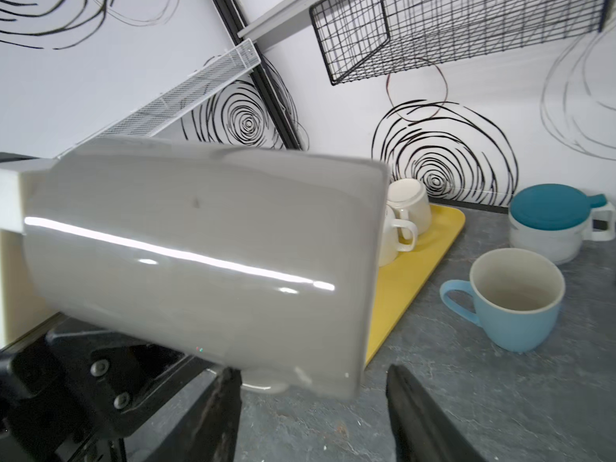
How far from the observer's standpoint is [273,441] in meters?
0.378

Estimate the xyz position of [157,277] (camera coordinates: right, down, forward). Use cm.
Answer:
(-4.4, 1.3, 7.9)

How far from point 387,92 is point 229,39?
1.425 ft

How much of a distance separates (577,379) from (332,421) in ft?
0.946

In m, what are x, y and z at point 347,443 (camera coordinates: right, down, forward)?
(0.051, 0.254, 0.338)

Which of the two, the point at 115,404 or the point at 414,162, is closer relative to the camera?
the point at 115,404

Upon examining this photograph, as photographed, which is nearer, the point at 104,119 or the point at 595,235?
the point at 595,235

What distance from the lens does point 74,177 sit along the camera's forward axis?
0.090 metres

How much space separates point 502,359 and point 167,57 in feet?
2.667

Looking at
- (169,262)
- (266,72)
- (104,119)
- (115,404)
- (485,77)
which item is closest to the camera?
(169,262)

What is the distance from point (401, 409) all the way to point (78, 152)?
135 millimetres

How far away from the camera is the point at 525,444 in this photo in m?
0.269

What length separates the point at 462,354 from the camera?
34.9cm

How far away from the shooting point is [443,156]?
541 mm

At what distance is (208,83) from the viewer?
623 mm

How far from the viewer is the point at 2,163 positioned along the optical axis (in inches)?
4.81

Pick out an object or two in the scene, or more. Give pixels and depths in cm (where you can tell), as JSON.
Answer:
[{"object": "yellow tray", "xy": [406, 288], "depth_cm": 44.9}, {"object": "blue cup", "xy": [517, 304]}, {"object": "teal-lidded white cup", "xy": [549, 227], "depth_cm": 33.5}, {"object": "mug", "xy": [197, 255], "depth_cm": 7.6}]

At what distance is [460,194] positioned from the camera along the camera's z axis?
0.560 metres
